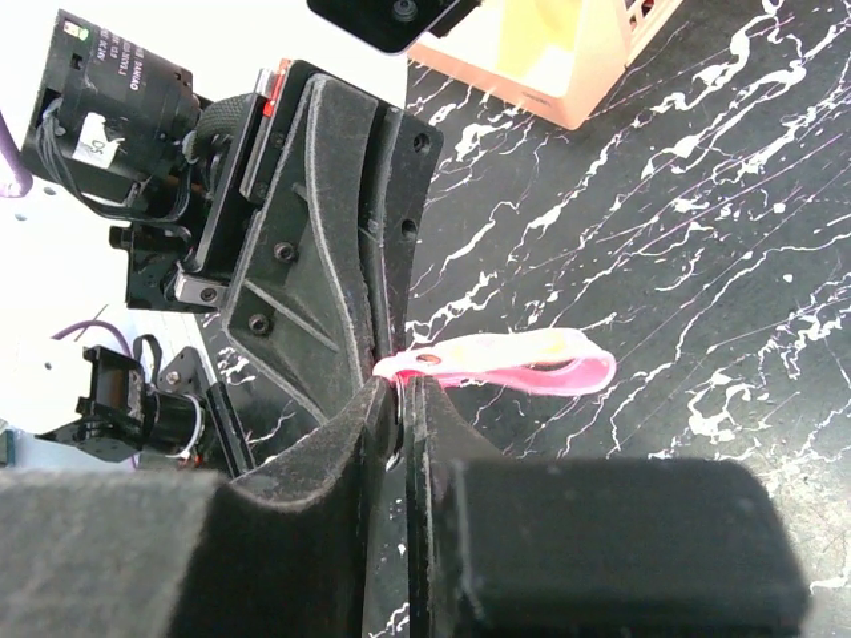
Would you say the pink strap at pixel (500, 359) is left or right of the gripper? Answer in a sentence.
Relative to the gripper, the pink strap at pixel (500, 359) is on the right.
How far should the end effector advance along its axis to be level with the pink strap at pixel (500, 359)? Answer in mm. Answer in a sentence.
Along the tool axis, the pink strap at pixel (500, 359) sits beyond the tool tip by 16 millimeters.
